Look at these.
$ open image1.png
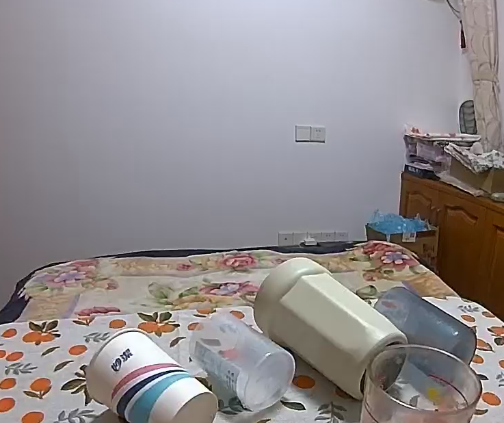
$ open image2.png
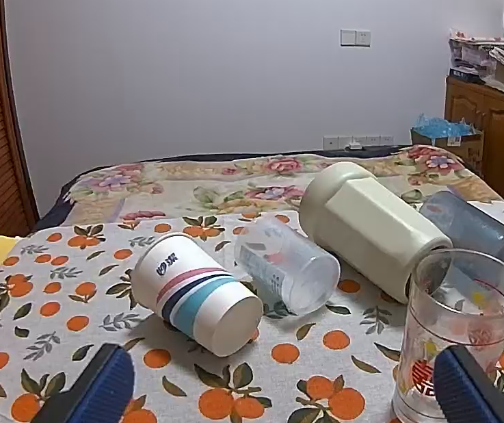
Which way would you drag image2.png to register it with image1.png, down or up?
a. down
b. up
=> a
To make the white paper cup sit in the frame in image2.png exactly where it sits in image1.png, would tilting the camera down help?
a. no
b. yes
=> a
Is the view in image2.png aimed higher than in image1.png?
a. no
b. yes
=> a
